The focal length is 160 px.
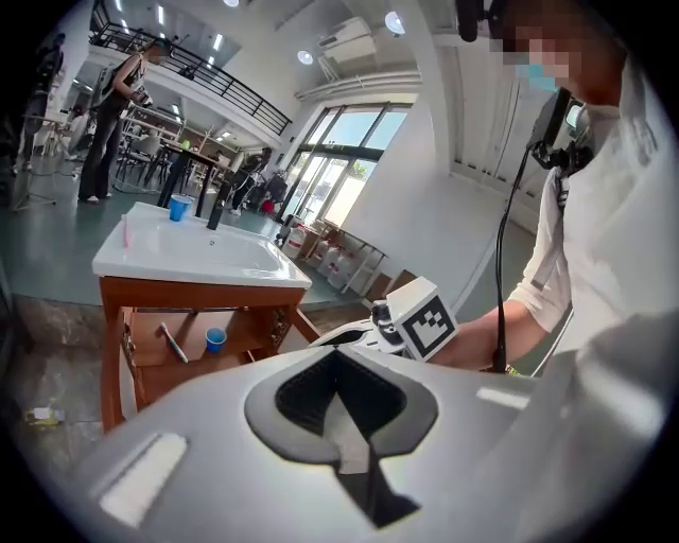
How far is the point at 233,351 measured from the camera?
51.4cm

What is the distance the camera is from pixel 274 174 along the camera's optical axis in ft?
13.440

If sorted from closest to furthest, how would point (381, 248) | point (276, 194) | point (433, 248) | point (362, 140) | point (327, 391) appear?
point (327, 391) → point (433, 248) → point (381, 248) → point (362, 140) → point (276, 194)

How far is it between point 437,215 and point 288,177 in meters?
4.292

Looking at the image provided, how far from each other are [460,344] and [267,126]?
22.162 ft

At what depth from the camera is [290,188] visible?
4304 millimetres

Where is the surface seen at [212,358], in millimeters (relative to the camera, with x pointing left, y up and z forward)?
(435, -316, 443)

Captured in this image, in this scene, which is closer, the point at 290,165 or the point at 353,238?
the point at 353,238

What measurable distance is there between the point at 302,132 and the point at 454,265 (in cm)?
557.0

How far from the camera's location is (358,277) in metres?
2.387

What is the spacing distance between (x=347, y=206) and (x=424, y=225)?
1.708 meters

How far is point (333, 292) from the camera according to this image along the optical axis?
6.592ft

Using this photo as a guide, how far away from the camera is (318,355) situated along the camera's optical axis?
90mm

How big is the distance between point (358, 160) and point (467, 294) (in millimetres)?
3455

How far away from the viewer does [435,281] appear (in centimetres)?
202.7

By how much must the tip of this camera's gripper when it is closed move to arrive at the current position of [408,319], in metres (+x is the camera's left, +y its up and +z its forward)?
(-0.068, 0.002, 0.045)

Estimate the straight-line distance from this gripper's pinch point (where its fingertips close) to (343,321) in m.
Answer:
1.600

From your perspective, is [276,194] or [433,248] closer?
[433,248]

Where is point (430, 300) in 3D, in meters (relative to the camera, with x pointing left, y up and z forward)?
(-0.101, -0.033, 0.157)

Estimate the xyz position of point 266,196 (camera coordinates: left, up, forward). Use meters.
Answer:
(1.970, 2.103, 4.157)

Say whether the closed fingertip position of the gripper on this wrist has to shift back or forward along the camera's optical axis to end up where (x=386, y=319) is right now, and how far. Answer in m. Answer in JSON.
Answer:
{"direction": "forward", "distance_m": 0.090}

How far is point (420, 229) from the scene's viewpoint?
218.7cm

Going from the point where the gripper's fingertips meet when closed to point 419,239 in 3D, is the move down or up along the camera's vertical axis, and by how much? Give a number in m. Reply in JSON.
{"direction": "up", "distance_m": 0.511}

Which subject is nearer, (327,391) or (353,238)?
(327,391)

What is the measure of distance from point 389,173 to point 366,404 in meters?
3.162

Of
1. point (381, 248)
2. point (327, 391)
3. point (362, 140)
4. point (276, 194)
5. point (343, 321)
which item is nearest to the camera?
point (327, 391)

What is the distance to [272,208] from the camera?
4176 millimetres
